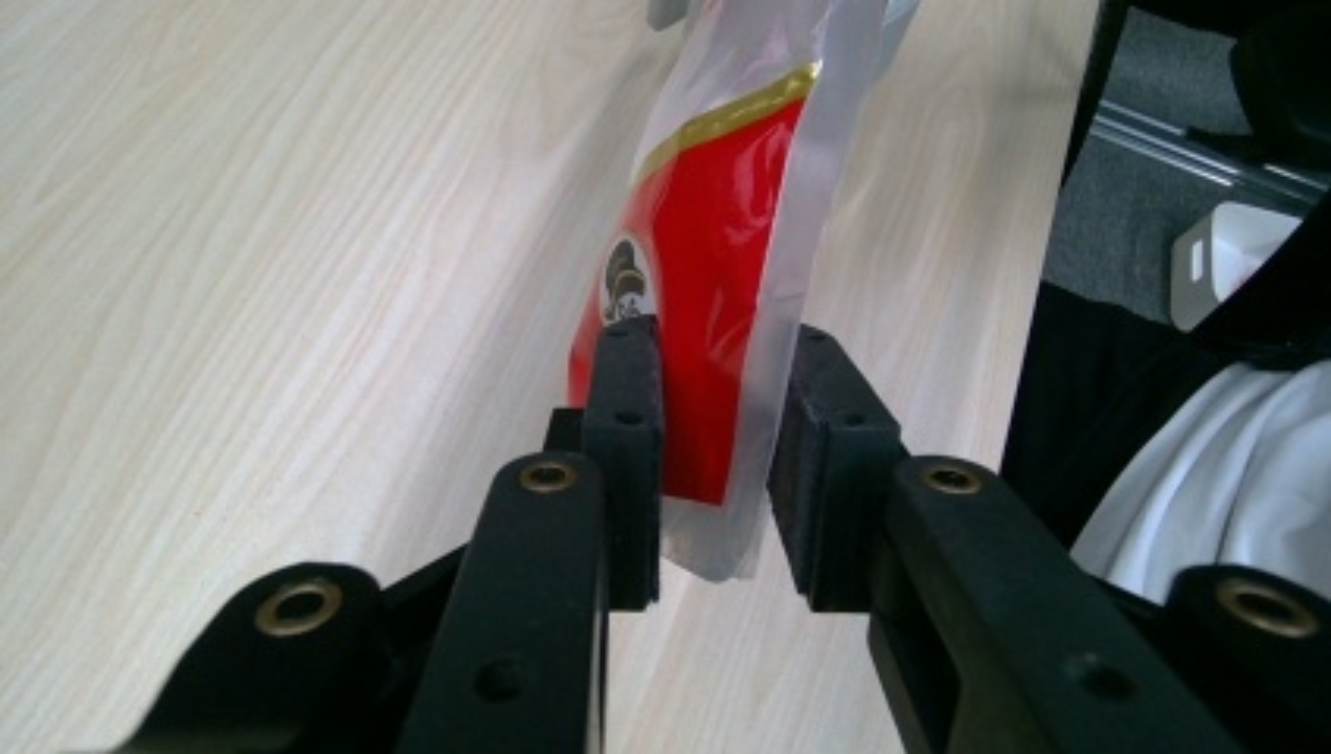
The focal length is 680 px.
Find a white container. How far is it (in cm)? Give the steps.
Location: (1232, 243)
Edge pixels: (1172, 299), (1261, 211)
Apparent span = √((1261 - 1172)² + (299 - 211)²) = 125 px
Real span ≈ 19.6 cm
Depth = focal length × real span / apparent span = 680 × 19.6 / 125 = 106.6 cm
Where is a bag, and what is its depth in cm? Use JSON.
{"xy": [780, 95], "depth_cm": 9.6}
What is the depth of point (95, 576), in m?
0.245
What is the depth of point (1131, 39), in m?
1.261
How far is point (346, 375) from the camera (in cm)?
27.9
